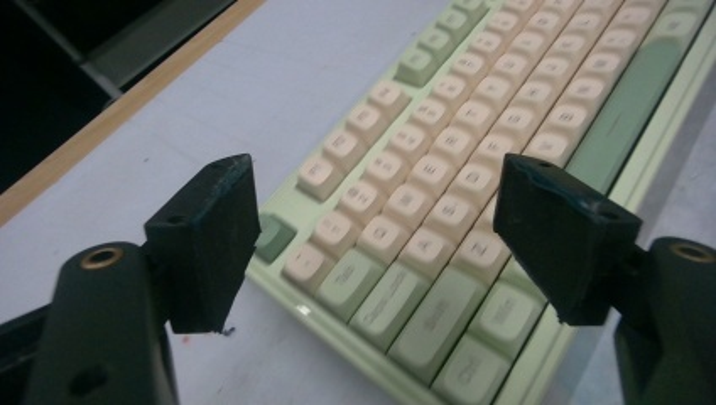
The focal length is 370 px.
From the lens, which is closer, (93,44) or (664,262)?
(664,262)

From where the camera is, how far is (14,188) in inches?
14.15

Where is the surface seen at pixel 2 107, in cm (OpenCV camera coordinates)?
(-119.9, -32.3, 122.9)

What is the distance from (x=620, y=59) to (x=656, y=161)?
0.181 feet

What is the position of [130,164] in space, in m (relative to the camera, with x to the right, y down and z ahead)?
(-0.185, -0.031, 0.296)

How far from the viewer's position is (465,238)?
14.6 cm

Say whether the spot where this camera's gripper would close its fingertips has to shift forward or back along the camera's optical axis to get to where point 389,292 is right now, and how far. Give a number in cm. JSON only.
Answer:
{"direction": "forward", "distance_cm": 3.2}

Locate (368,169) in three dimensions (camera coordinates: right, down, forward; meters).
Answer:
(0.005, -0.016, 0.170)

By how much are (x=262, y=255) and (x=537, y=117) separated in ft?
0.464

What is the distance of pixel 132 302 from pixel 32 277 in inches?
10.65

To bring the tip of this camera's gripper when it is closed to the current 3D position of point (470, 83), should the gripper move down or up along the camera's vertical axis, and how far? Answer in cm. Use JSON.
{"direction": "up", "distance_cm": 5.7}

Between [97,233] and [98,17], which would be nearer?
[97,233]

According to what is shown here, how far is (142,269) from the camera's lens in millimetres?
68

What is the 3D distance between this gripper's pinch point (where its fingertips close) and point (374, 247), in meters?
0.050

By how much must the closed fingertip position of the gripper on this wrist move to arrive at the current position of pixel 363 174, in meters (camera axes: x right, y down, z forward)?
(-0.002, -0.009, 0.065)

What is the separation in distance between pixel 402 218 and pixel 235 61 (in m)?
0.265

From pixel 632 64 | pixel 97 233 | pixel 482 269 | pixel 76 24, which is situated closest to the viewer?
pixel 482 269

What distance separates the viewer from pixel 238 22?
399 millimetres

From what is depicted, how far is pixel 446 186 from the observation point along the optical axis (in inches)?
6.45

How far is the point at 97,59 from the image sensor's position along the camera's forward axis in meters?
1.337

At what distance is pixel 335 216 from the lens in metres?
0.162

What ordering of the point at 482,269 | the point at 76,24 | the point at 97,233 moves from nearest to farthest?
1. the point at 482,269
2. the point at 97,233
3. the point at 76,24

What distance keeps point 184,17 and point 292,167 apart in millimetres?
1626

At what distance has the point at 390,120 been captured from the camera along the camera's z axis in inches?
7.56

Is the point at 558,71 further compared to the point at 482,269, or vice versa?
the point at 558,71

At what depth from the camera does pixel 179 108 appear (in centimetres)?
32.1

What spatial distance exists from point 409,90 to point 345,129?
44mm
